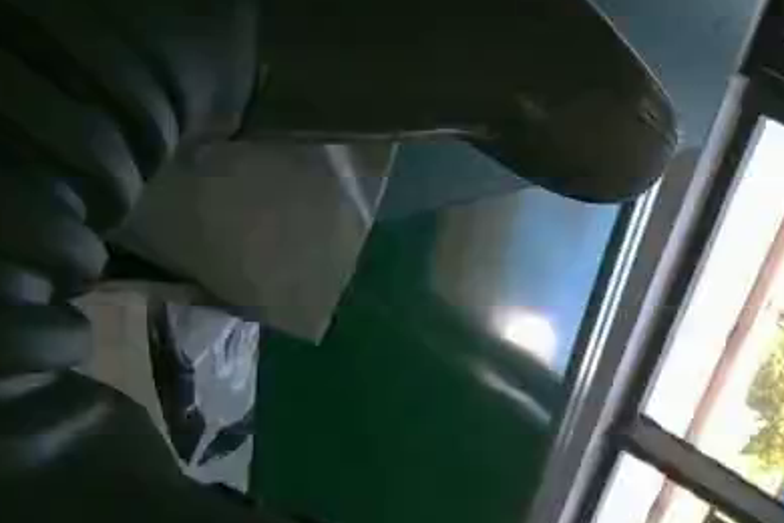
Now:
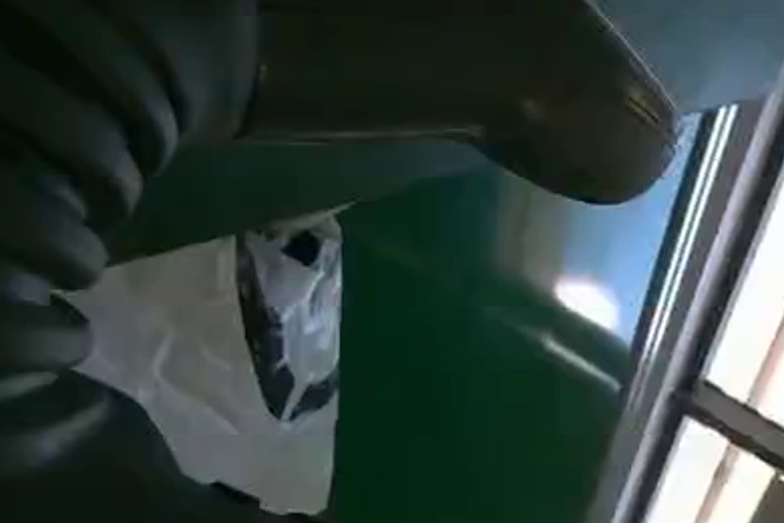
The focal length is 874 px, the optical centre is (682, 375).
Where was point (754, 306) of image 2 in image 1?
[695, 341]
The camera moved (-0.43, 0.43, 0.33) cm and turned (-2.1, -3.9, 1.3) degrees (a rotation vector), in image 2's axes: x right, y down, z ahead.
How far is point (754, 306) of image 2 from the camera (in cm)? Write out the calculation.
Same point in image 1: (695, 341)
Lens distortion: small
Without the rotation = (695, 341) rotated by (2.1, 3.9, -1.3) degrees = (754, 308)
Shift in y = 308 - 306 = 2 px, too small to triangulate
Depth by eye ≈ 327.2 cm
